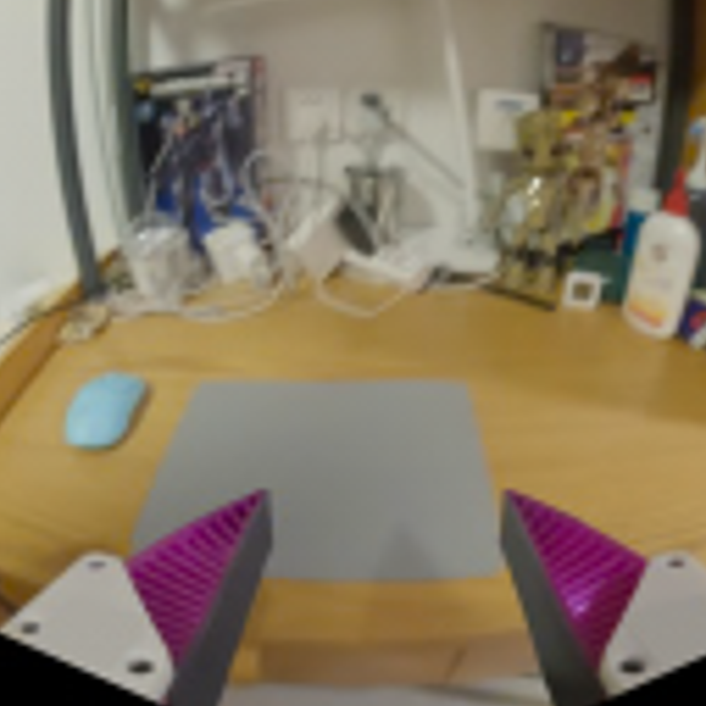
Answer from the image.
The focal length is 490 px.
1. If I'm looking through this camera, how far away is the spot at (x=536, y=36)? Write numbers in words.
Five hundred seventy-five millimetres
2. What's the straight distance from the spot at (x=108, y=564) over to the spot at (x=491, y=703)? Write numbers in words.
One thousand thirty-nine millimetres
3. distance from camera to the spot at (x=375, y=575)? Write numbers in words.
Three hundred millimetres
4. Quick one: depth of the spot at (x=564, y=430)? Write numbers in words.
Four hundred three millimetres
5. Which of these is closer to the viewer: the spot at (x=375, y=514) or the spot at (x=58, y=108)?
The spot at (x=375, y=514)
6. If I drew a straight line from the spot at (x=536, y=36) to the spot at (x=375, y=514), how long would it be? Write numbers in words.
Six hundred eighty-one millimetres
7. If you measured straight from the spot at (x=564, y=430) to the spot at (x=58, y=108) with a ruler, what would you get? Write numbers in words.
Six hundred seventy millimetres
8. Quick one: depth of the spot at (x=108, y=564)? Write numbers in words.
One hundred three millimetres
